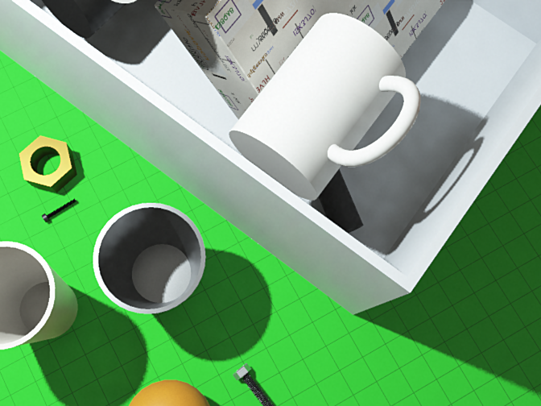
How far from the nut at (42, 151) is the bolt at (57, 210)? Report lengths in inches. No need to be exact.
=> 2 in.
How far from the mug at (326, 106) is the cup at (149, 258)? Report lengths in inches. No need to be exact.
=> 8 in.
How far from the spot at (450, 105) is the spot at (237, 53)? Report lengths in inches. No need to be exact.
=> 9 in.
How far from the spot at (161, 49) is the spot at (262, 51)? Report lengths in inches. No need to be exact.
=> 6 in.
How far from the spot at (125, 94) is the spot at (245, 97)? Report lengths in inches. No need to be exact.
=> 4 in.
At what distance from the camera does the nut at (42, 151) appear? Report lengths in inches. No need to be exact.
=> 21 in.
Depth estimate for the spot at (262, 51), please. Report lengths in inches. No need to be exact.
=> 17 in.
